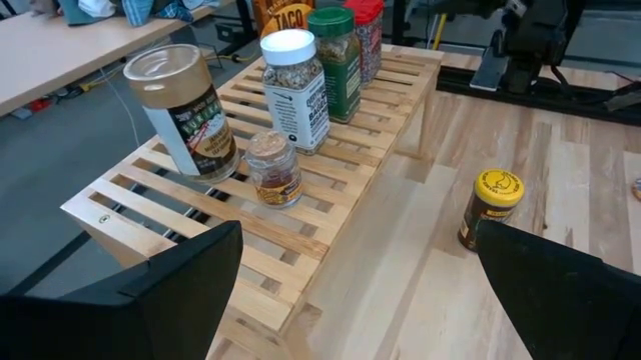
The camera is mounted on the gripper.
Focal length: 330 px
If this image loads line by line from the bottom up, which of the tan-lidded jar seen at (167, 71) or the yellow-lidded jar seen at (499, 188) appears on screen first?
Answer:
the yellow-lidded jar
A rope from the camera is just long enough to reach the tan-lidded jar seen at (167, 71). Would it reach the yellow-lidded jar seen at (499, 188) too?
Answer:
no
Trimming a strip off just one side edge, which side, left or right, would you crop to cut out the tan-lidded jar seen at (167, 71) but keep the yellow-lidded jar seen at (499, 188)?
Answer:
left
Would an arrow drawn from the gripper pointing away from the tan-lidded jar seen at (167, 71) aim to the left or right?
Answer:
right
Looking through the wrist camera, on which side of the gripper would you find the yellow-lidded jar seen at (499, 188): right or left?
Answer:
right
